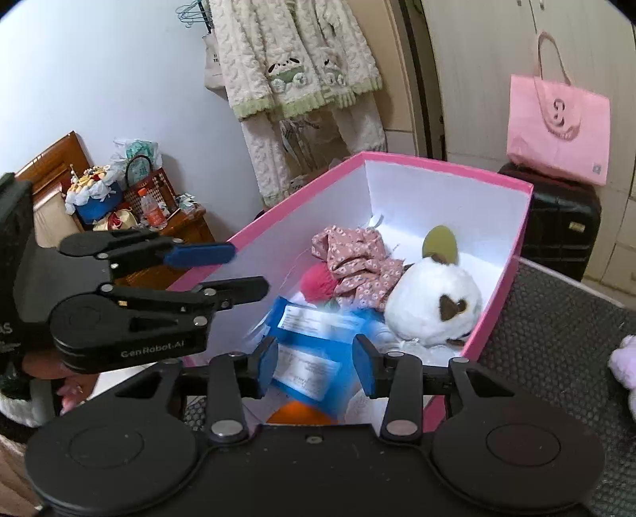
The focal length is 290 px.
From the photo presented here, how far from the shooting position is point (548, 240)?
621mm

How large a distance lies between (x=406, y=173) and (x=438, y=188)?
0.04m

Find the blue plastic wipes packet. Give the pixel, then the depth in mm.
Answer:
[314,350], 212 mm

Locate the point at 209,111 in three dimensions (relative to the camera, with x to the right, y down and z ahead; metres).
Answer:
(-0.508, -0.803, 1.222)

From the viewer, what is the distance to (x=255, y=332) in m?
0.29

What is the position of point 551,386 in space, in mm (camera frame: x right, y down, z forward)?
(202, 93, 179)

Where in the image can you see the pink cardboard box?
(512, 275)

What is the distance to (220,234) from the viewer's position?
60.20 inches

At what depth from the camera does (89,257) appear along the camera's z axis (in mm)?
153

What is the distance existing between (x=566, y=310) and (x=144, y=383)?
0.34 meters

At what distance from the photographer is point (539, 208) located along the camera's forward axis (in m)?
0.60

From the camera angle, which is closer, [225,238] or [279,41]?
[279,41]

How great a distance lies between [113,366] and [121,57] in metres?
1.43

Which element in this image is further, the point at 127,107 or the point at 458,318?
the point at 127,107

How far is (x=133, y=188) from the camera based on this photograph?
1026 millimetres

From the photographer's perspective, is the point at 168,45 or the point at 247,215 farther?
the point at 247,215

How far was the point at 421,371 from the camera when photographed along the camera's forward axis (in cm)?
8.7

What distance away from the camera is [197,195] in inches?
53.59
